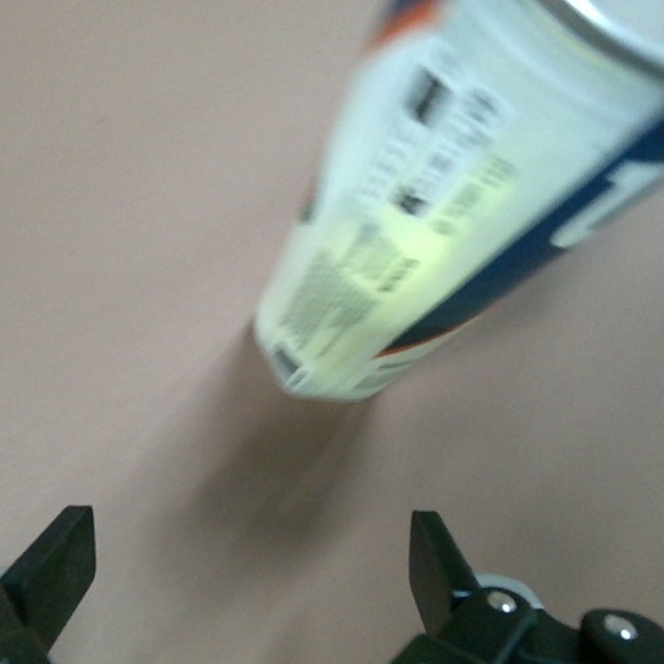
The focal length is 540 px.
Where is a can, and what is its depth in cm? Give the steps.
Position in the image: (476, 206)
Endpoints: (381, 28), (550, 261)
Span in the image = √((550 - 381)² + (261 - 28)²) = 288 px
Real span ≈ 6.8 cm
Distance from the camera = focal length × real span / span in the image = 540 × 6.8 / 288 = 12.8 cm
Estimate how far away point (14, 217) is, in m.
0.26
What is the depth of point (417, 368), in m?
0.28
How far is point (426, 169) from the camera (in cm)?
12.1
